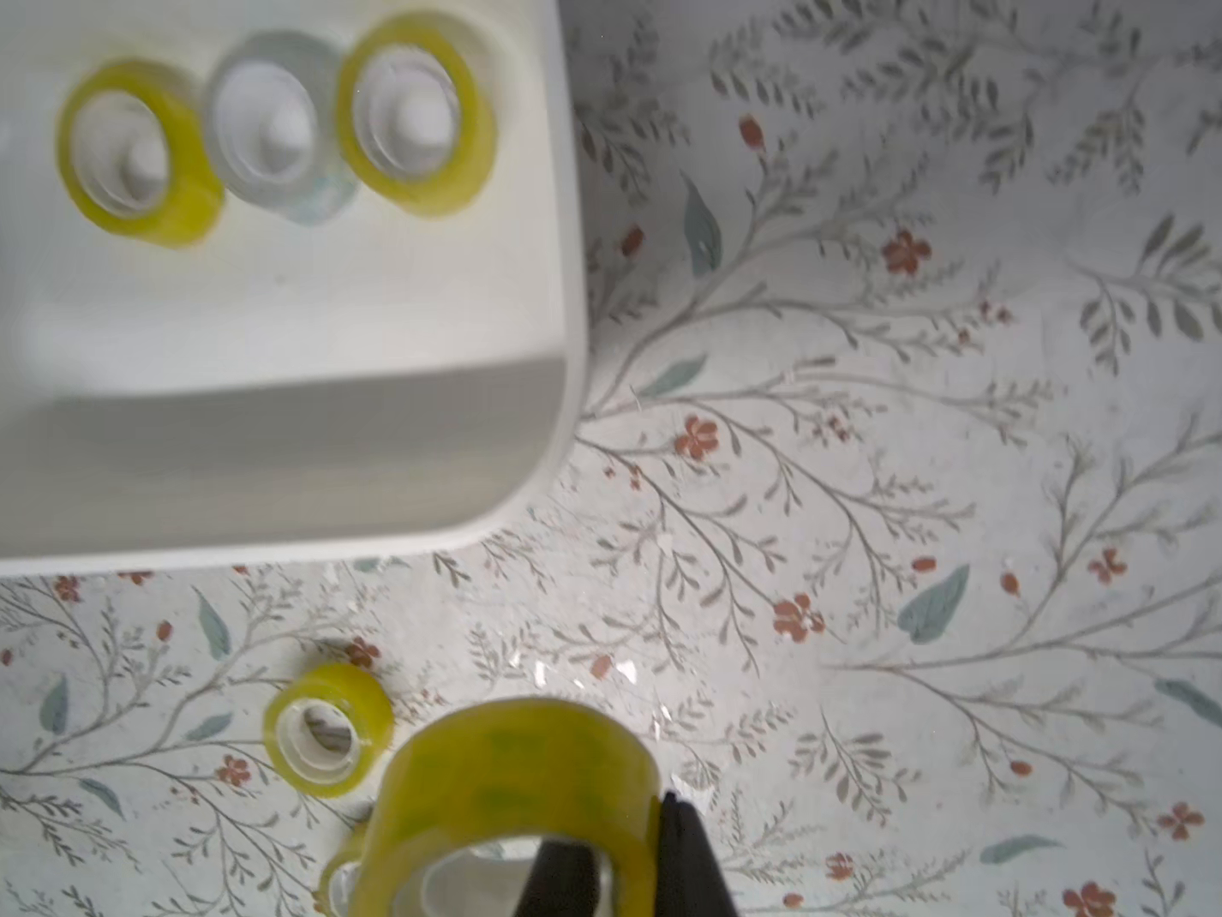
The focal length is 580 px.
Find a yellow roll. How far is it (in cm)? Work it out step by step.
Location: (145, 194)
Edge pixels: (63, 183), (202, 137)
Span in pixels = sqrt((202 - 63)**2 + (183 - 137)**2) = 146 px
Physical span ~ 5.0 cm
Distance from the camera = focal length * physical span / span in pixels = 580 * 5.0 / 146 = 19.9 cm
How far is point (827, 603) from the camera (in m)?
0.22
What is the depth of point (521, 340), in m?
0.21
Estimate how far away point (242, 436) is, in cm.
22.7
